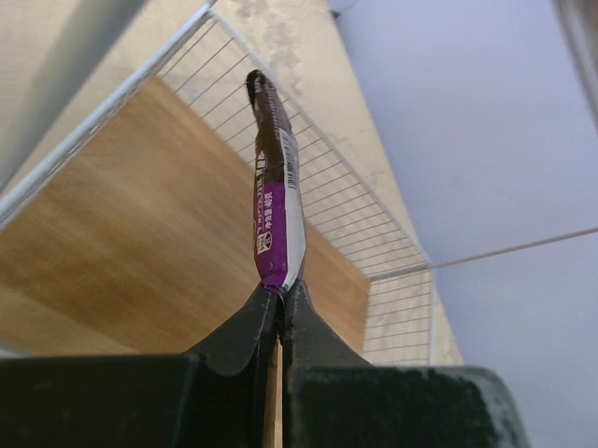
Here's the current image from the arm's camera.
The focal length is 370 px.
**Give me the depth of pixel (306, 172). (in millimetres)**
371 millimeters

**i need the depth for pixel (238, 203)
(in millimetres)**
284 millimeters

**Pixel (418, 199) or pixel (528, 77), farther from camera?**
pixel (418, 199)

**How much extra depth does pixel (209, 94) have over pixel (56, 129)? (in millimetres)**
87 millimeters

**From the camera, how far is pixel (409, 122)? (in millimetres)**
573 millimeters

